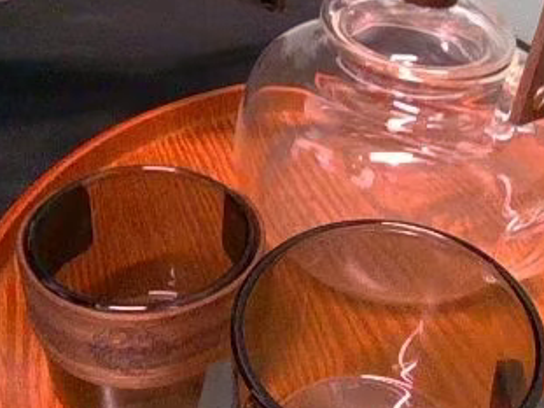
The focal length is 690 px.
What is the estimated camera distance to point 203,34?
470mm

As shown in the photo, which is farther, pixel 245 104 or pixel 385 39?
pixel 245 104

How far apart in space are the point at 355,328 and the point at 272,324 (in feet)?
0.085

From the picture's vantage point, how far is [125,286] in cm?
25.4

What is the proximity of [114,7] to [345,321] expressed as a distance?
37.6 centimetres

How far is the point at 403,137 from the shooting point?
0.236 metres

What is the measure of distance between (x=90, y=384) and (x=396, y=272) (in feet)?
0.306

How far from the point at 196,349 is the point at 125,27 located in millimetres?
326

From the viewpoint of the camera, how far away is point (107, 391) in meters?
0.204

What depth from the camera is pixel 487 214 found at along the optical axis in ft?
0.779

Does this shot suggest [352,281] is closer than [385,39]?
Yes

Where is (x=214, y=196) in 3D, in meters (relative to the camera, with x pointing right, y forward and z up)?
(-0.019, 0.234, 0.002)

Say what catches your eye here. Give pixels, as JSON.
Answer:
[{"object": "glass", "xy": [389, 363]}]

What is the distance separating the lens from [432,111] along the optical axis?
0.235m

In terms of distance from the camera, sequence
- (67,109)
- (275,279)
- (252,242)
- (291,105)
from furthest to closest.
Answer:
(67,109) → (291,105) → (252,242) → (275,279)

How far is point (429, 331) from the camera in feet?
0.606

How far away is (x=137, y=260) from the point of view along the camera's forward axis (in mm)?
252

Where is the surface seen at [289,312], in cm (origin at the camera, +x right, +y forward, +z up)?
(0.5, 18.1, -2.8)
